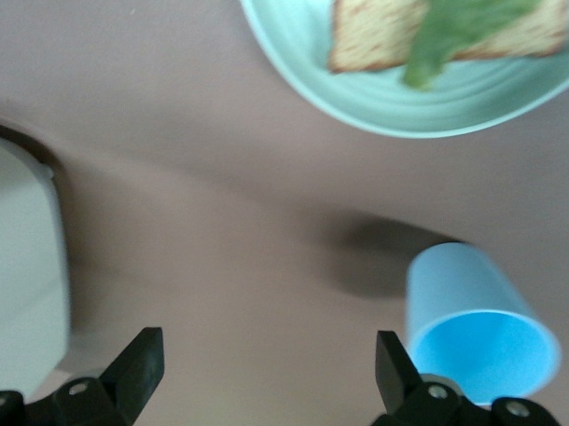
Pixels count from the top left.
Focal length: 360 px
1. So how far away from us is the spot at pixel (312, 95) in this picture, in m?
0.200 m
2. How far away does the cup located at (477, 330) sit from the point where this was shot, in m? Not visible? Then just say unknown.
0.252 m
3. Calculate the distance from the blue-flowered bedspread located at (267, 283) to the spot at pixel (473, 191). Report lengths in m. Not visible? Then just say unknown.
unknown
